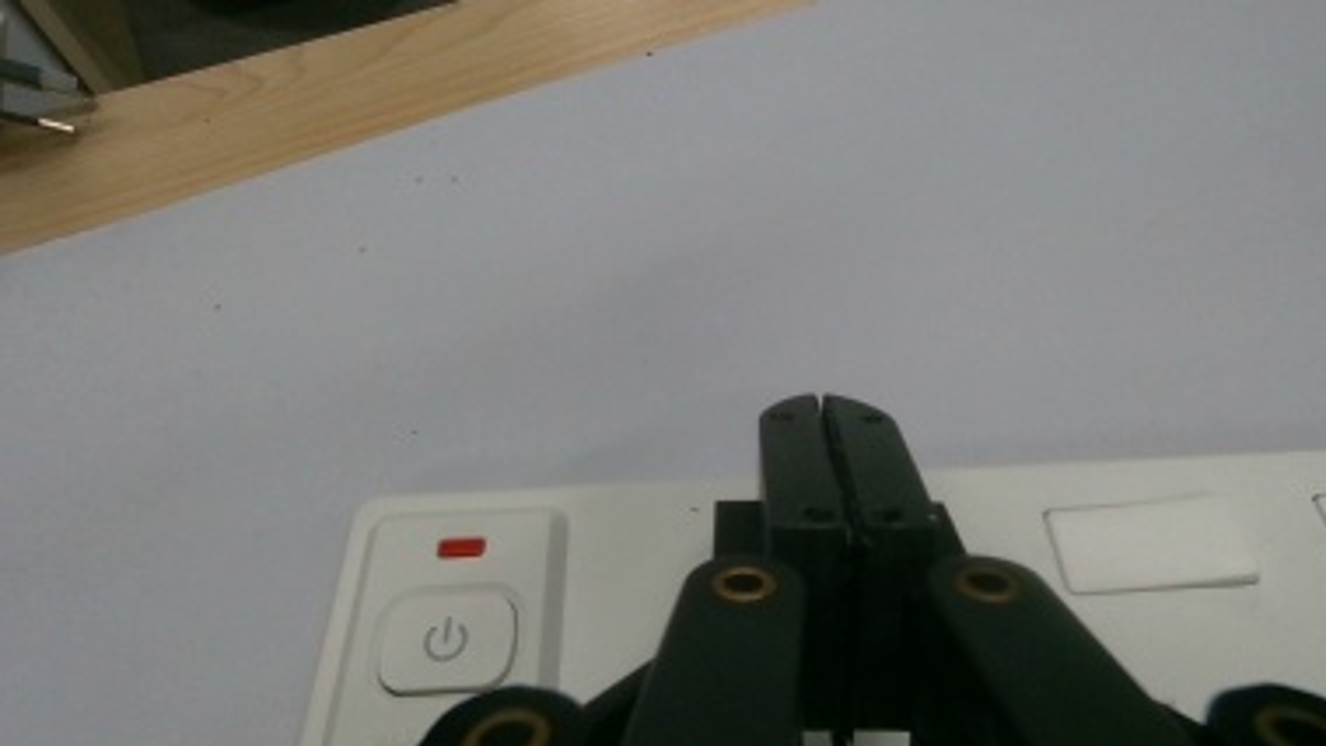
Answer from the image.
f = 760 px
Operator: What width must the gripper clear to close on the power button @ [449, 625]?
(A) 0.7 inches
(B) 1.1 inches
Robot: A
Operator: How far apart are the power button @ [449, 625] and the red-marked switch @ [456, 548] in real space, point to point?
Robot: 0.5 inches
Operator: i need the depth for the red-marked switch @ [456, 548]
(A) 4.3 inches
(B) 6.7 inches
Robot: A
